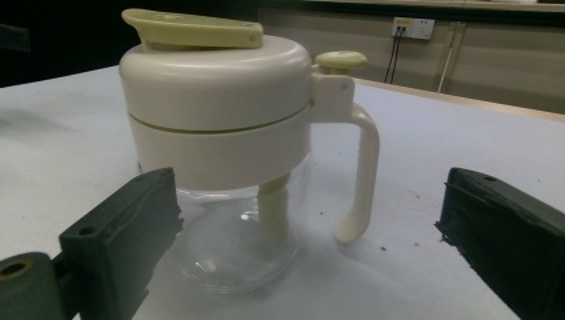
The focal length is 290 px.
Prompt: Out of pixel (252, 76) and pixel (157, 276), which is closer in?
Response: pixel (252, 76)

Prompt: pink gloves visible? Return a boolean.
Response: false

